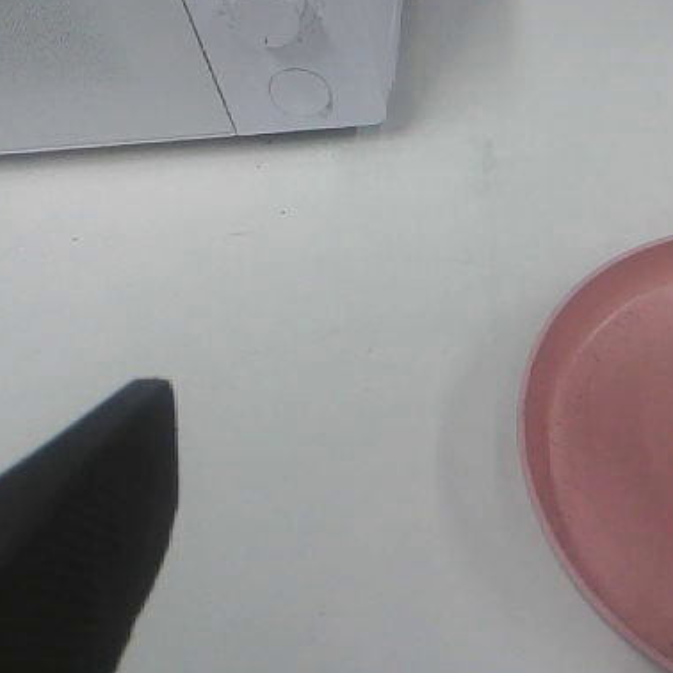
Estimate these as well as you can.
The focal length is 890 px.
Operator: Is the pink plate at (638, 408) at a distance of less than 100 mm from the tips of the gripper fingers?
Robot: nope
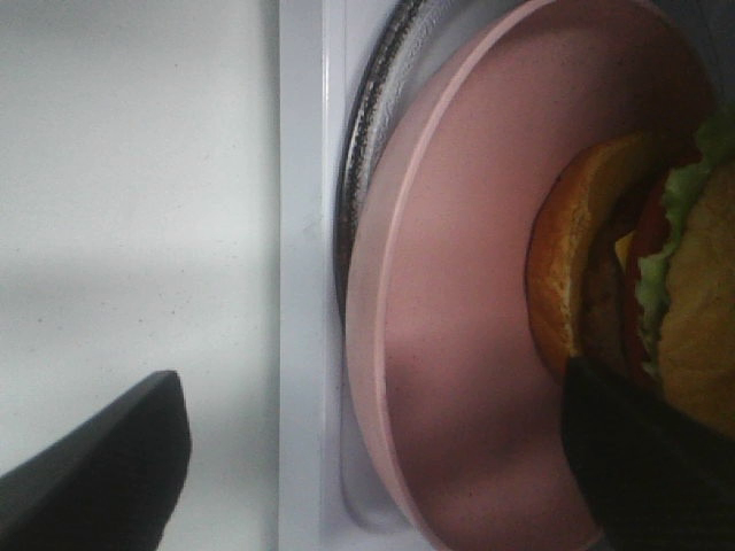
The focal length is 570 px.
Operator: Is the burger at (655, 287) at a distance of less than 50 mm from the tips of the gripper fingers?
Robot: nope
